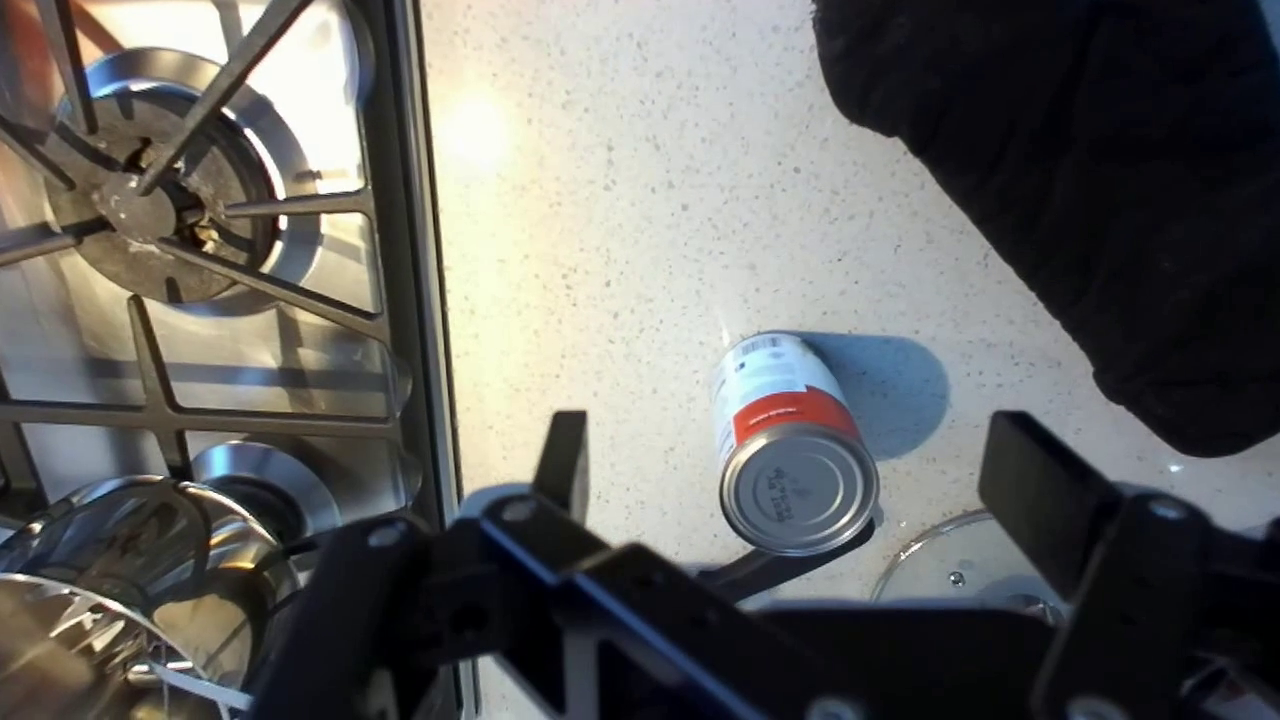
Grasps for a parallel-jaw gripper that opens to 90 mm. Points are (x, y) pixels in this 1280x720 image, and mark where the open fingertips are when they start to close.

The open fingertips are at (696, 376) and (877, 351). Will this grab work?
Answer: No

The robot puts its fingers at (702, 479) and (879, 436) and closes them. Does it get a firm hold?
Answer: Yes

